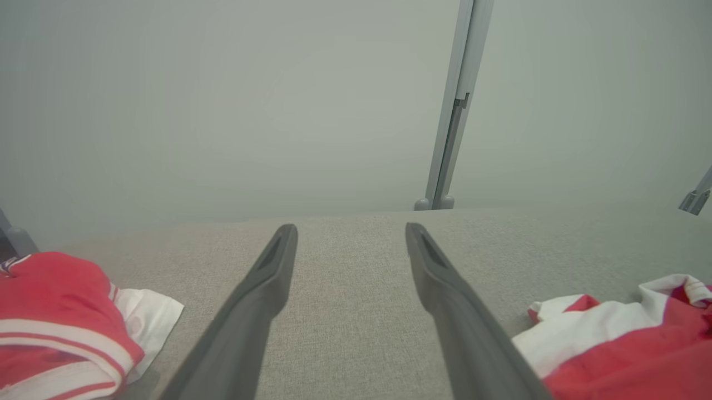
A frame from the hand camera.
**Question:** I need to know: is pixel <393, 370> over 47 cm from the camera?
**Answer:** no

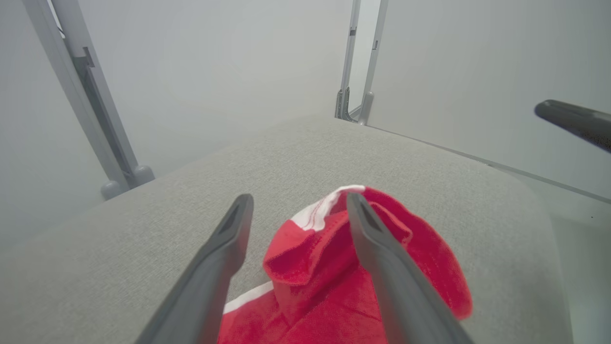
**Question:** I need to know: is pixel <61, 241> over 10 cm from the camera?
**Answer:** yes

